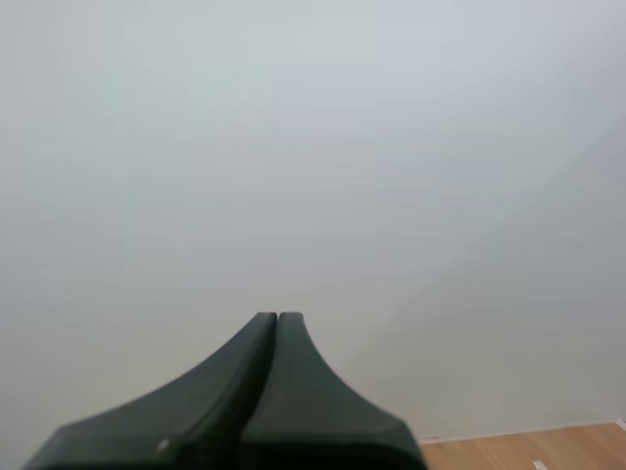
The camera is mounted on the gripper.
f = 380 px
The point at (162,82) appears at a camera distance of 45.5cm.
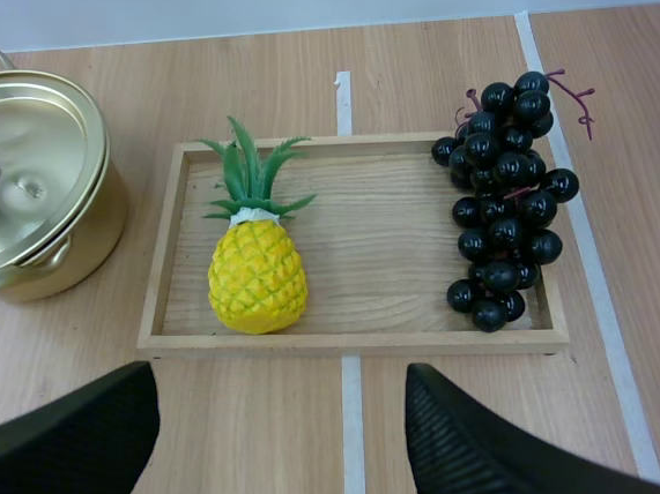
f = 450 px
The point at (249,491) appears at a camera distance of 25.8cm.
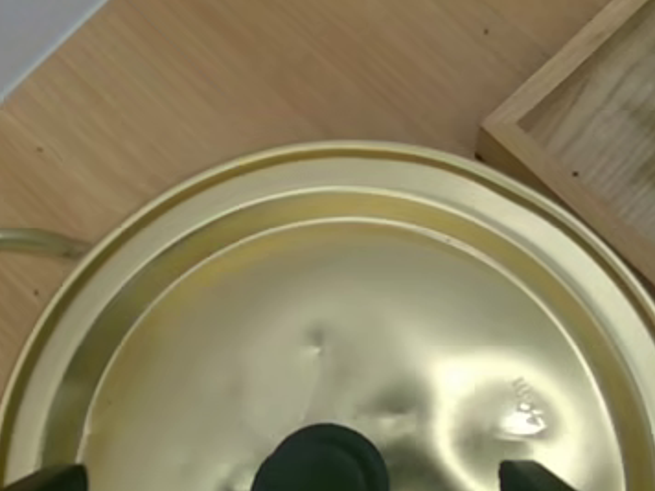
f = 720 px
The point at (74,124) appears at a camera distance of 28.2cm.
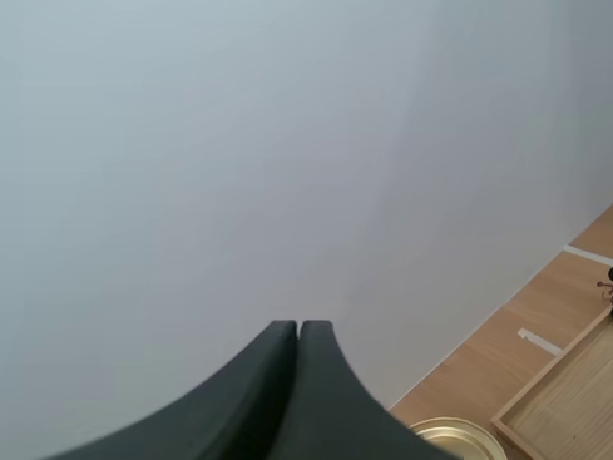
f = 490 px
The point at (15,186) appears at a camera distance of 46.2cm.
